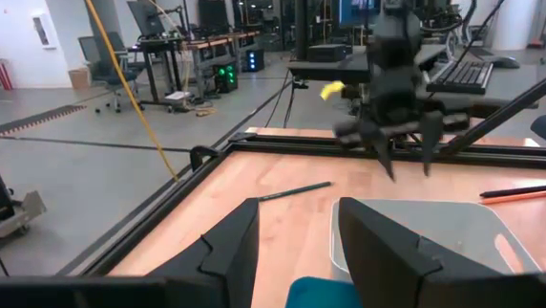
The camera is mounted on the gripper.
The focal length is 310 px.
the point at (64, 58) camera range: 520.3 centimetres
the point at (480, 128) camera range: 62.3 centimetres
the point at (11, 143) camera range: 351.1 centimetres
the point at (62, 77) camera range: 536.8 centimetres
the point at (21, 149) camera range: 330.0 centimetres
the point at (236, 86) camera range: 502.9 centimetres
